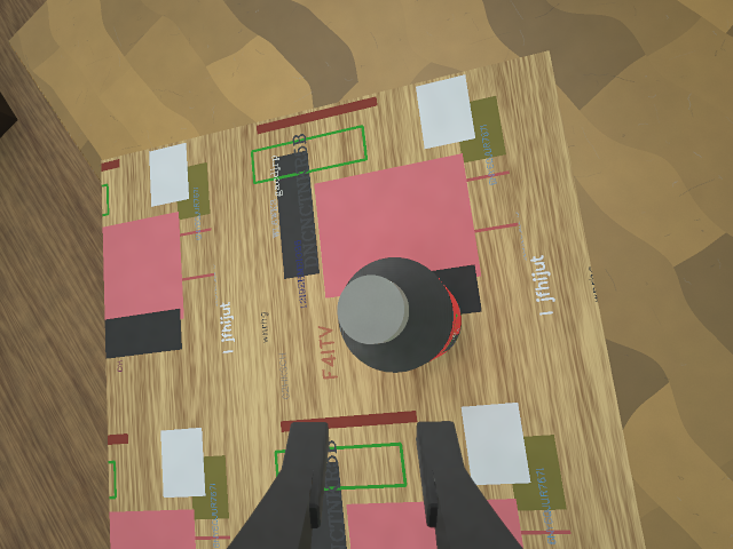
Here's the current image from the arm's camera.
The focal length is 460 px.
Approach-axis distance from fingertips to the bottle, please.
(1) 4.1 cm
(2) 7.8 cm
2

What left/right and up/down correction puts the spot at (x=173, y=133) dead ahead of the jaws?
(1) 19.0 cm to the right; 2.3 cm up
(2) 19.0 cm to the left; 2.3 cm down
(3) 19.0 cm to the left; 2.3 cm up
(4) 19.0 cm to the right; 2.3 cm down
3

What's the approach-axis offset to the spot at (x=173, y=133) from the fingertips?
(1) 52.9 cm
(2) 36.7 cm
2

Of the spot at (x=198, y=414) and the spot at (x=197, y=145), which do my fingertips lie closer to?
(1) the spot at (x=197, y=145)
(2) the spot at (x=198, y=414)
2

